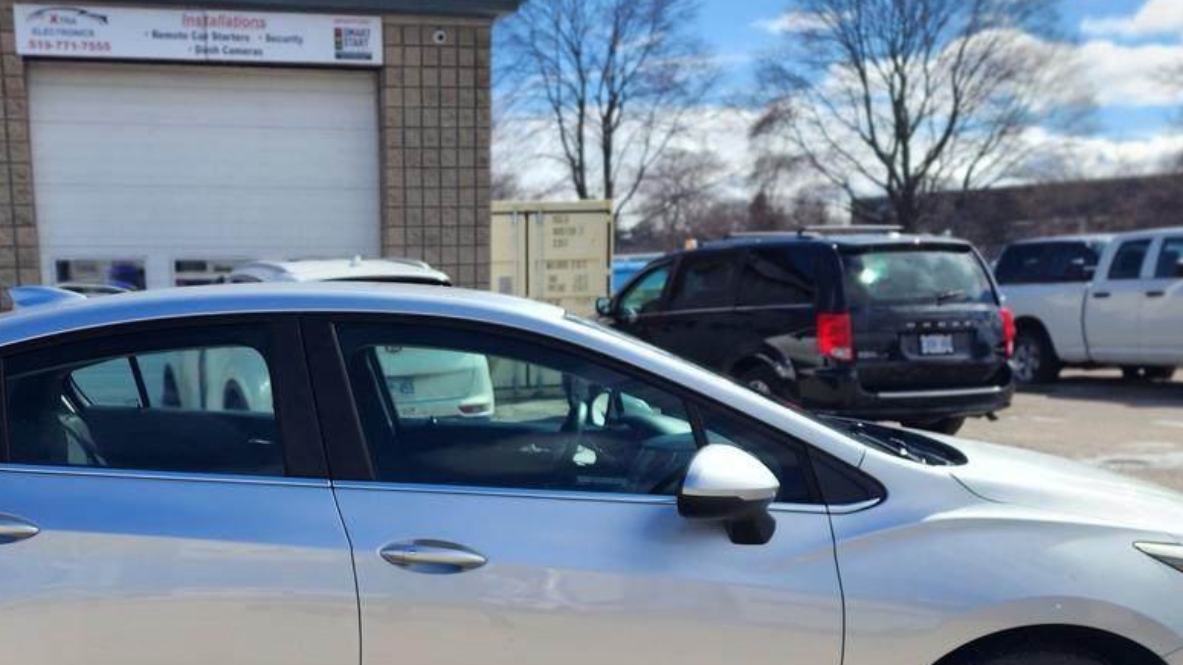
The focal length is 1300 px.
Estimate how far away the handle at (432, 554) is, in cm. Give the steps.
Edges: (380, 556), (484, 556)
Actual span ≈ 22.3 cm
Span in pixels = 484 − 380 = 104 px
Distance = focal length × actual span / span in pixels = 1300 × 22.3 / 104 = 278.8 cm
